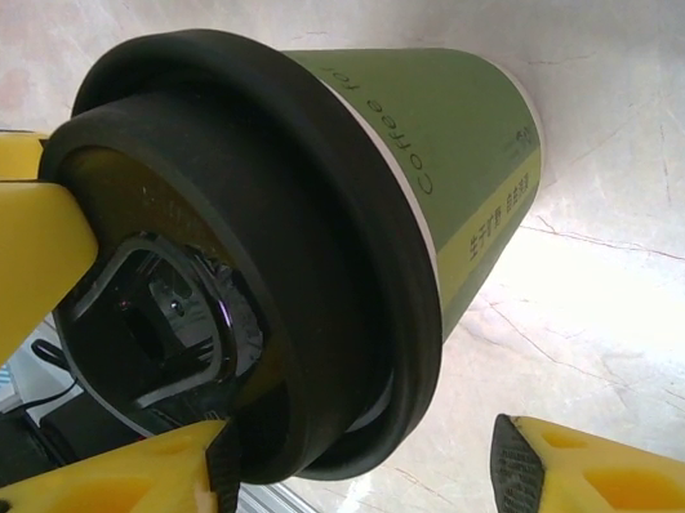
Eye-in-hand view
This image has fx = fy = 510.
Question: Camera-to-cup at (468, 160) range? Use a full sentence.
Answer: Looking through the camera, the cup at (468, 160) is about 4 in away.

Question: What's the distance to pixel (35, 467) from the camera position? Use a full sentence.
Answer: The z-distance from the camera to pixel (35, 467) is 14 in.

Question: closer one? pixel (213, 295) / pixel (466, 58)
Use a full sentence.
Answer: Between pixel (466, 58) and pixel (213, 295), the nearer to the camera turns out to be pixel (213, 295).

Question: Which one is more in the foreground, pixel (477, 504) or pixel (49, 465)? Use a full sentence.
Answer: Out of pixel (477, 504) and pixel (49, 465), closest to the camera is pixel (477, 504).

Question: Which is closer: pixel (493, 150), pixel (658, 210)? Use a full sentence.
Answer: Looking at pixel (493, 150) and pixel (658, 210), what sits nearer the lens is pixel (493, 150).

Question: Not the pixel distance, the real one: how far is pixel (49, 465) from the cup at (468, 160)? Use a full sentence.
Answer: Taking depth into account, pixel (49, 465) and the cup at (468, 160) are 16 in apart.

